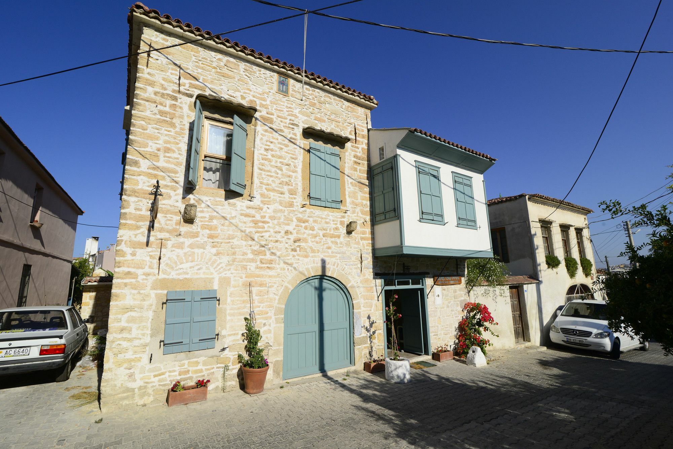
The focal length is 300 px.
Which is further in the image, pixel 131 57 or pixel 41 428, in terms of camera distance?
pixel 131 57

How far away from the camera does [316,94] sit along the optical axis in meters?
8.08

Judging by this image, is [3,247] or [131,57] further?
[3,247]

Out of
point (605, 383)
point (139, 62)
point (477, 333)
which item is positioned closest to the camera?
point (139, 62)

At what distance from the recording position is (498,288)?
1065 centimetres

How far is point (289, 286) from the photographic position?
6.72m

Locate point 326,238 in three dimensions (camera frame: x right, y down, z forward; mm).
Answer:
(-247, 339, 7477)

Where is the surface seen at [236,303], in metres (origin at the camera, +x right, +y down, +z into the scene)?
(-2.02, 1.60, 6.09)

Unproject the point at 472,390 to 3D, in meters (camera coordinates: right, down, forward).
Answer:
(2.86, 3.50, 6.32)

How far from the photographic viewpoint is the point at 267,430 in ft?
14.5

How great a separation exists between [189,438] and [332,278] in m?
4.11

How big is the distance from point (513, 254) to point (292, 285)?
36.5 ft

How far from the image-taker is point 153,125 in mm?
5770

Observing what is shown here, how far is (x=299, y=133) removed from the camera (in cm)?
756

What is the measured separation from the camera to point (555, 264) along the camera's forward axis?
13188mm

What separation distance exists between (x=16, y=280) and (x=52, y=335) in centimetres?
666

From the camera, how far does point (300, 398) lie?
224 inches

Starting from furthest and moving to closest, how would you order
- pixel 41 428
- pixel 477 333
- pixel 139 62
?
pixel 477 333, pixel 139 62, pixel 41 428

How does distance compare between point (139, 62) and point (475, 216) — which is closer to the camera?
point (139, 62)

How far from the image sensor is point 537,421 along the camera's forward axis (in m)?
4.86

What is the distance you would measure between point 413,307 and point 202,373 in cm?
599

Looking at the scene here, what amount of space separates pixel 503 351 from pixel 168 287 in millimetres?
10363

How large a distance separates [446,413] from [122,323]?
5.72m
